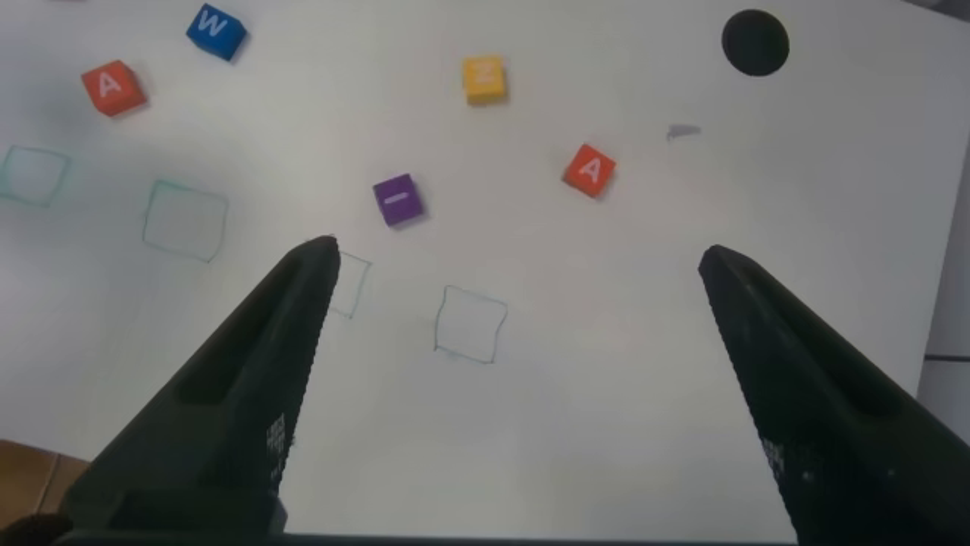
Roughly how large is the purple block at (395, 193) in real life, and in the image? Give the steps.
True size ≈ 3.2 cm
Edges: (390, 179), (405, 218)
Size in the image = √((405 - 390)² + (218 - 179)²) = 42 px
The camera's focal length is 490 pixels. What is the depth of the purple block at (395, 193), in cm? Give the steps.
Distance = focal length · true size / size in the image = 490 · 3.2 / 42 = 37.3 cm
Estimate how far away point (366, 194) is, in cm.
38.0
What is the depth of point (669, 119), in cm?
40.2
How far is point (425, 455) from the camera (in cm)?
36.6
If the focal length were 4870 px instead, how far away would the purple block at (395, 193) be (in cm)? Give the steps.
Distance = focal length · true size / size in the image = 4870 · 3.2 / 42 = 371.0 cm
